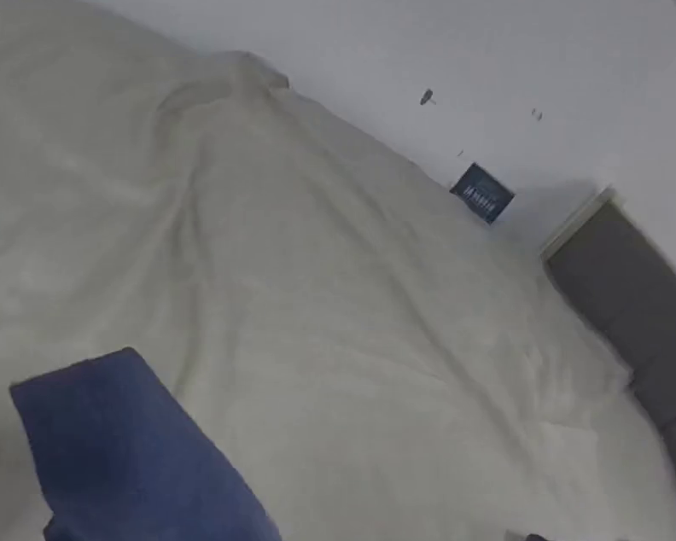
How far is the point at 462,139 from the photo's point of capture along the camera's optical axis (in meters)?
1.25

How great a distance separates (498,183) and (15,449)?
1341mm

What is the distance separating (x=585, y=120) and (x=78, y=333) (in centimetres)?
138.6

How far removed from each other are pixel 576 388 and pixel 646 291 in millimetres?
477

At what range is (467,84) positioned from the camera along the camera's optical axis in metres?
1.16

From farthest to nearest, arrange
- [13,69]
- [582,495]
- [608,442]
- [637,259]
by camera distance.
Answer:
[637,259], [608,442], [582,495], [13,69]

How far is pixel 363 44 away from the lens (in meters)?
1.07

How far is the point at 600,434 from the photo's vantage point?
0.72 m

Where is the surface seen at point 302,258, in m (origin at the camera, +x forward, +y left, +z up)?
(0.503, 0.036, 0.013)

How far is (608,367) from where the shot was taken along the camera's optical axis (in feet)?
3.20

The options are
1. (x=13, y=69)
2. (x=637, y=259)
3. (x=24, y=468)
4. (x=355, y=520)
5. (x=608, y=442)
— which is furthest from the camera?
(x=637, y=259)

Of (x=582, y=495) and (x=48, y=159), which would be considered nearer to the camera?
(x=48, y=159)

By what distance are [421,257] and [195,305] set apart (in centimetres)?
44.3

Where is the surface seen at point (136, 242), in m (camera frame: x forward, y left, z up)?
(0.355, 0.152, 0.026)

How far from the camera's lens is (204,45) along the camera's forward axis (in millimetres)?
998

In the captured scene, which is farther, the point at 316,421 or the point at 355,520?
the point at 316,421

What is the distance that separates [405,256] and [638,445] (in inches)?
23.58

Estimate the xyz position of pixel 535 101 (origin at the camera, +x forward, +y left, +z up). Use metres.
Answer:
(1.209, -0.526, 0.459)

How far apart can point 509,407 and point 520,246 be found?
2.780 ft

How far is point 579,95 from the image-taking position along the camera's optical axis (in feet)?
3.95

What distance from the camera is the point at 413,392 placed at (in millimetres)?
457

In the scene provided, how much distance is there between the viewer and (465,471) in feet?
1.40
